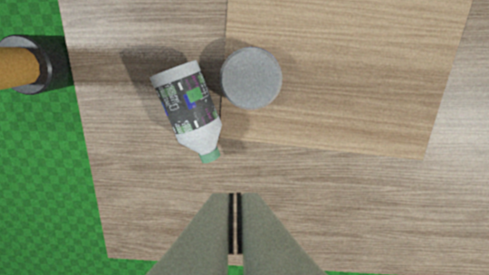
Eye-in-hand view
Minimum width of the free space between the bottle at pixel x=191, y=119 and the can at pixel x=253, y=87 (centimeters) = 1.9 centimeters
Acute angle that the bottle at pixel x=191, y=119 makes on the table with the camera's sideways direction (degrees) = 70°
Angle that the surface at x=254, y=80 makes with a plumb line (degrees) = 90°
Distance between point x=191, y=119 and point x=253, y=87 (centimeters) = 9.3 centimeters
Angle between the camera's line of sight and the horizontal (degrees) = 69°
